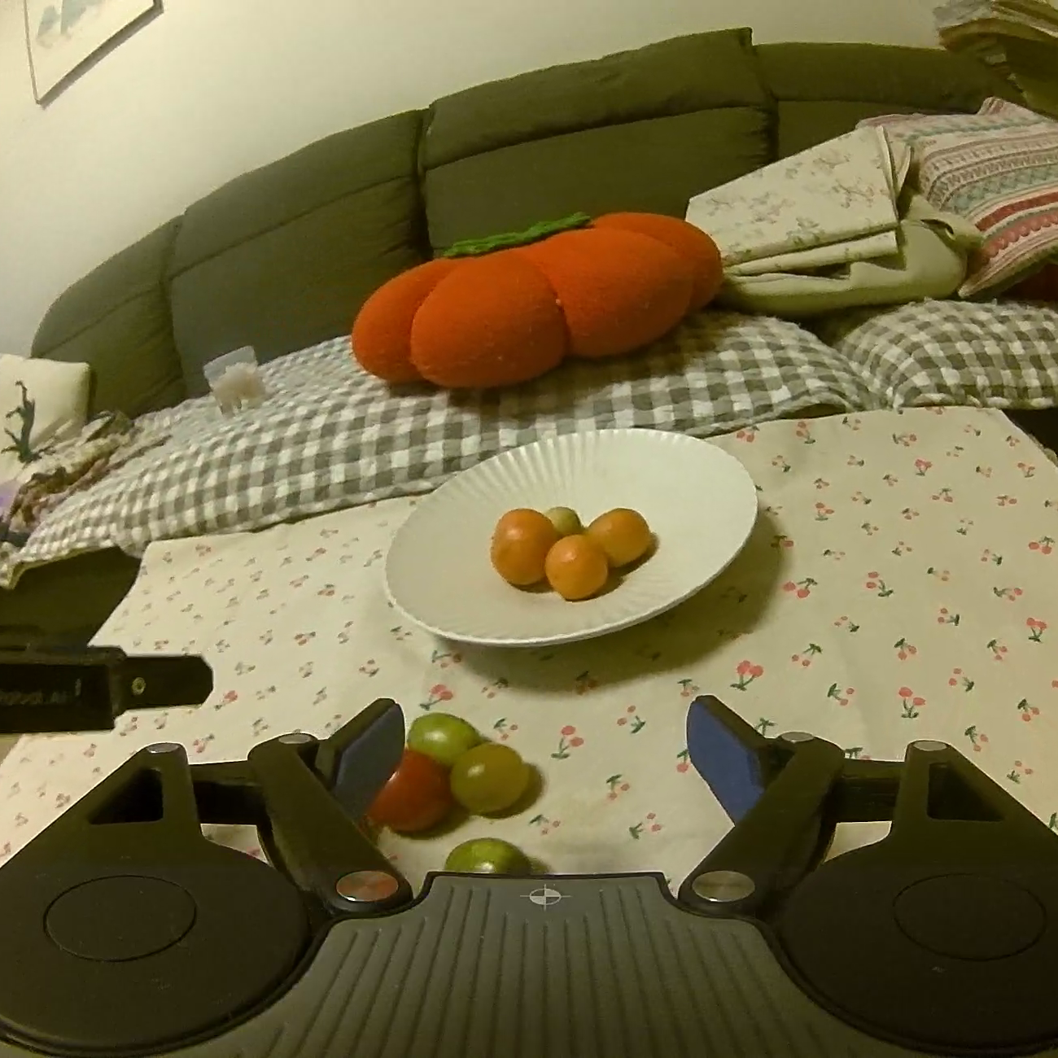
[request] Which would take more copies to span the length of a table: the small orange fruit at (575, 563) or the orange pumpkin cushion at (498, 310)?
[reply] the small orange fruit
[request] Should the robot plan a wider path for the small orange fruit at (575, 563) than for the orange pumpkin cushion at (498, 310)?
[reply] no
